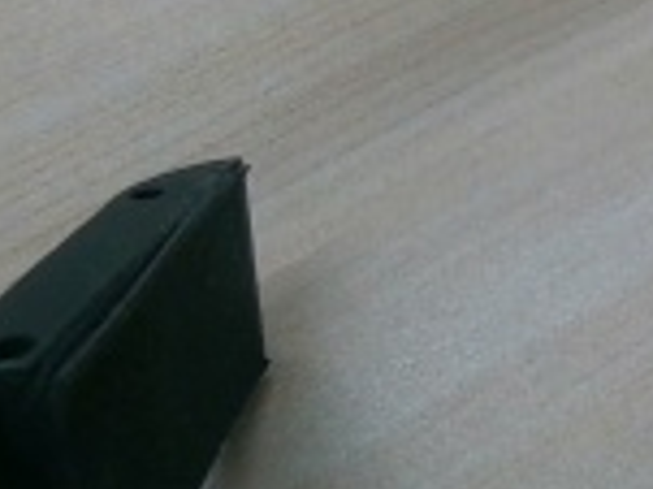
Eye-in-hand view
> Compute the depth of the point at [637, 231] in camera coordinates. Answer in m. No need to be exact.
0.11 meters
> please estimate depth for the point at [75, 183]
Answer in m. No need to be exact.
0.13 meters
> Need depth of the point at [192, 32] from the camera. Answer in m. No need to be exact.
0.13 meters
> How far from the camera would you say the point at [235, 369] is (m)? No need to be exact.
0.09 meters
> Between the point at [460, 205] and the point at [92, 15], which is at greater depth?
the point at [92, 15]
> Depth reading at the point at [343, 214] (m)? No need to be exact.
0.12 meters
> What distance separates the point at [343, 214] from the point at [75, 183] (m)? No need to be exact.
0.03 meters
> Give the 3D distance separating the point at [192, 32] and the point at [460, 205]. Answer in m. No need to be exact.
0.04 meters
